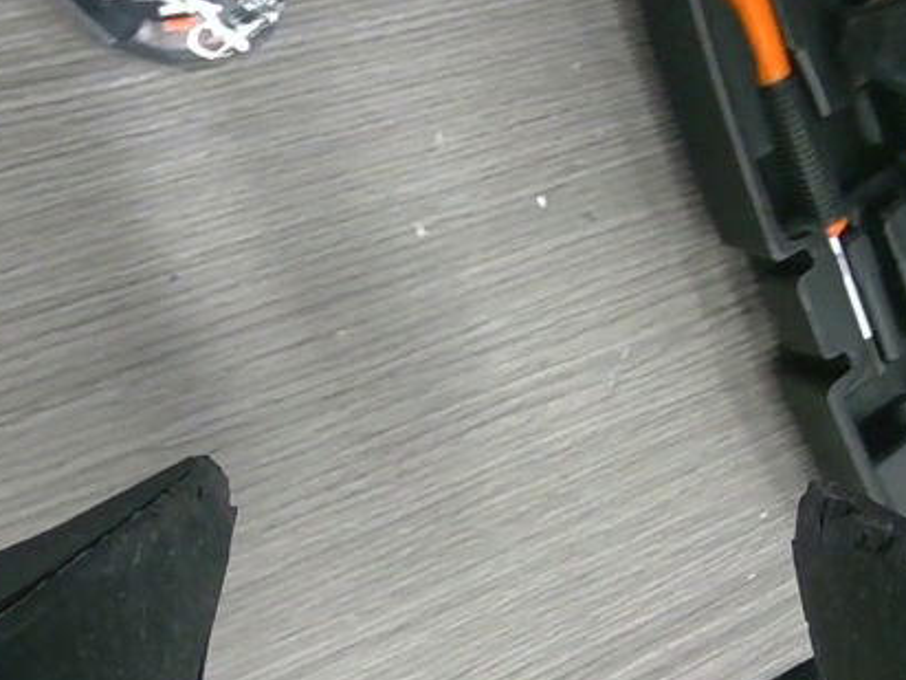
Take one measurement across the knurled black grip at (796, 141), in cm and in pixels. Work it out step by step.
Real span ≈ 4.2 cm
Edge pixels: (774, 85), (831, 228)
Span in the image = √((831 − 774)² + (228 − 85)²) = 154 px
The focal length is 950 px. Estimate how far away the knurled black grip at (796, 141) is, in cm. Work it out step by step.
Distance = focal length × real span ÷ span in the image = 950 × 4.2 ÷ 154 = 25.9 cm
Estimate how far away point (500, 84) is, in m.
0.24
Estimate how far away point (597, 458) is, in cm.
27.4
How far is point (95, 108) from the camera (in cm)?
20.7
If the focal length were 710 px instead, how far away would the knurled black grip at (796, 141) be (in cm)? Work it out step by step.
Distance = focal length × real span ÷ span in the image = 710 × 4.2 ÷ 154 = 19.4 cm
